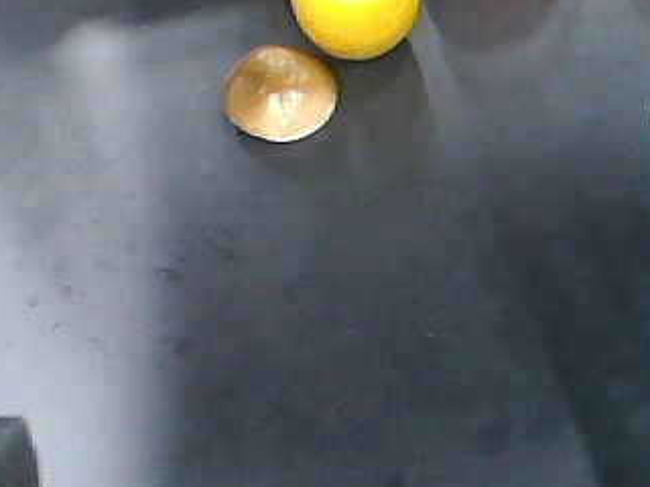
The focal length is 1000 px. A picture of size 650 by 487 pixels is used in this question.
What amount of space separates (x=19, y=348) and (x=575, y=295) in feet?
0.992

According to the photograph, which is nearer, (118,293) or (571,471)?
(571,471)

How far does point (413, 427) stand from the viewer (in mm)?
494

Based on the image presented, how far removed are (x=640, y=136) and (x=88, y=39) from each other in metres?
0.377

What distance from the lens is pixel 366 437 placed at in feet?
1.625

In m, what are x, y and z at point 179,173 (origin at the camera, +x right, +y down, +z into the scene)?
(-0.088, -0.043, 0.618)

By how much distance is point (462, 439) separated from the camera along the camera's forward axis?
1.595 feet

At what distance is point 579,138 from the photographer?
1.906ft

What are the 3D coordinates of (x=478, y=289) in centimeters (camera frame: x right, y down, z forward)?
(8.2, 2.4, 53.3)

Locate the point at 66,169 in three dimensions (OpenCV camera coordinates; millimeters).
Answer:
(-161, -46, 636)

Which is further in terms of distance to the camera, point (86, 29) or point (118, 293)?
point (86, 29)

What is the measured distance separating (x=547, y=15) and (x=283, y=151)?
193 millimetres

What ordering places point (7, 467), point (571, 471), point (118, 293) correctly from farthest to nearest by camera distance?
point (118, 293) > point (571, 471) > point (7, 467)

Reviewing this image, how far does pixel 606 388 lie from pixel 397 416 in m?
0.103

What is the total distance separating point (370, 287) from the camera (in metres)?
0.546

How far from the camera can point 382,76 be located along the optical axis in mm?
635

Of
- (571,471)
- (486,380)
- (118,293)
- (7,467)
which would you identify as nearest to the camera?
(7,467)

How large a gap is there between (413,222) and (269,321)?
9.9 cm

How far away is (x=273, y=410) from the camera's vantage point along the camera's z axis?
51.3 centimetres

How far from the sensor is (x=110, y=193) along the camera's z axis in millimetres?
618

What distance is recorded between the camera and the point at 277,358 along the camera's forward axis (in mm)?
530

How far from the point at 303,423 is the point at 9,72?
0.348 m

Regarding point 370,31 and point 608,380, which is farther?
point 370,31
